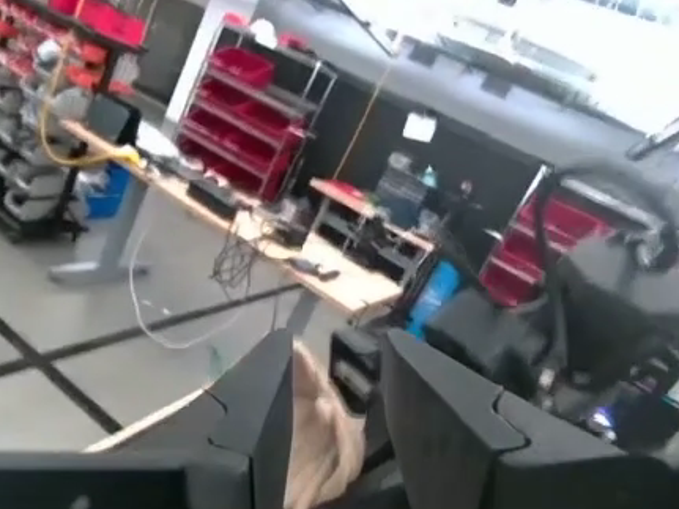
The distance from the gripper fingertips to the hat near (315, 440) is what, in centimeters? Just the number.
15
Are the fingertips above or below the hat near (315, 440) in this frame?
above
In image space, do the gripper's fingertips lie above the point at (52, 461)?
yes
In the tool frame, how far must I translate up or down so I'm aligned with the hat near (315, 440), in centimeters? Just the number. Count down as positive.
11
